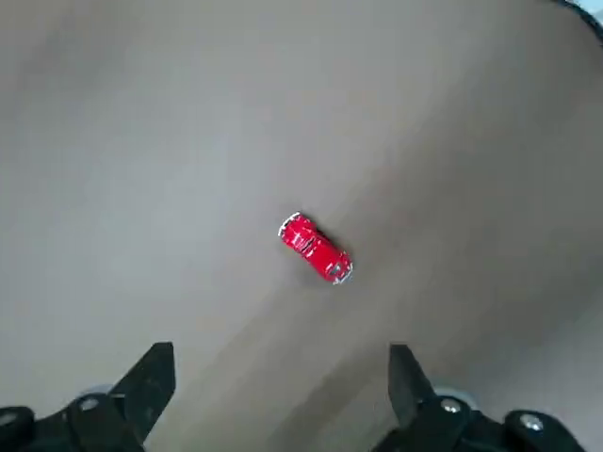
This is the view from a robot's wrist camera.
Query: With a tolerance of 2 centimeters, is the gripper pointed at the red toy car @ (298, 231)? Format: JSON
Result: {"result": true}
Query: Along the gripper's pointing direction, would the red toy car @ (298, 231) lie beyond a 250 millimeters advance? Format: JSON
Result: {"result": true}
